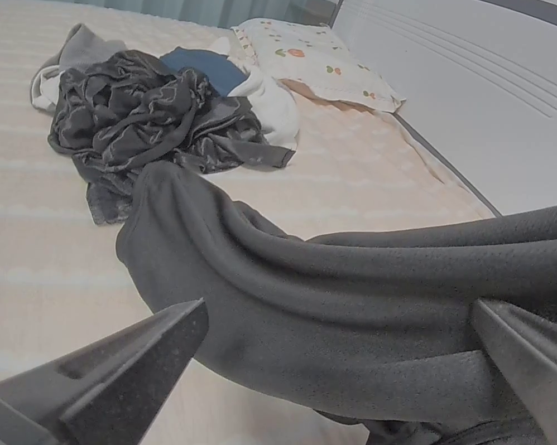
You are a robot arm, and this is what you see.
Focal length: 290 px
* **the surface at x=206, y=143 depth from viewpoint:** 40.0 cm
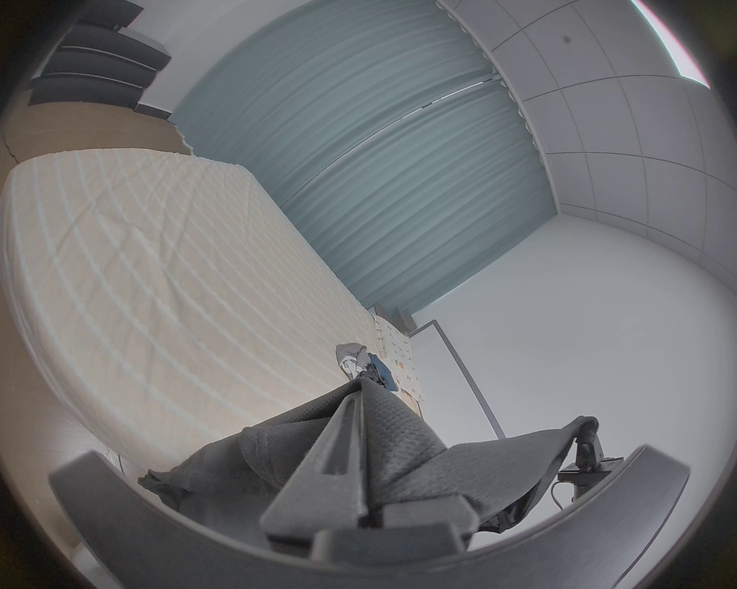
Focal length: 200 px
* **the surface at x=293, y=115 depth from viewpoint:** 125.5 cm
